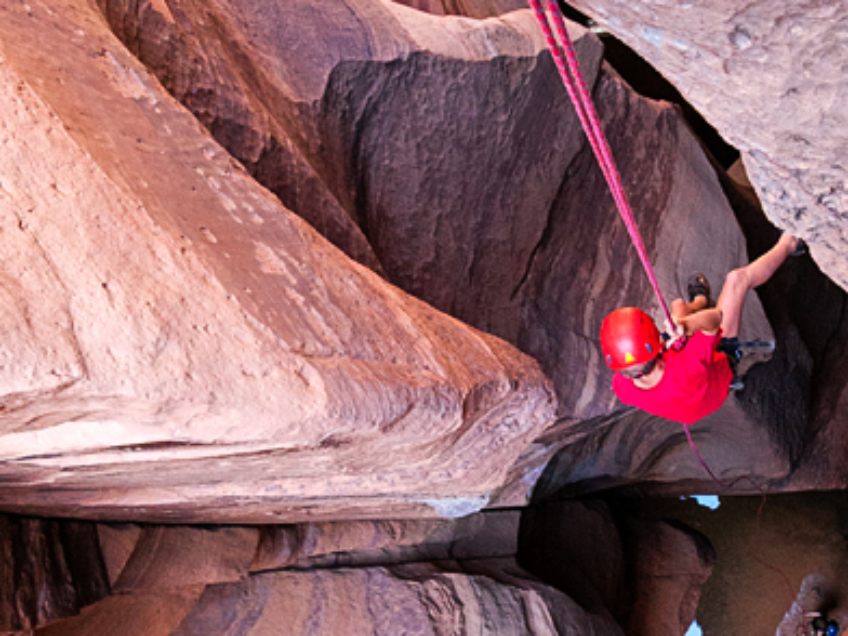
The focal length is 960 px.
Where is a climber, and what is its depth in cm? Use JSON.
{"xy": [697, 345], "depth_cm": 359.9}
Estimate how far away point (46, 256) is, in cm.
205.0
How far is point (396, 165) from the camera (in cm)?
370.9
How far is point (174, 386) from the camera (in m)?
2.099
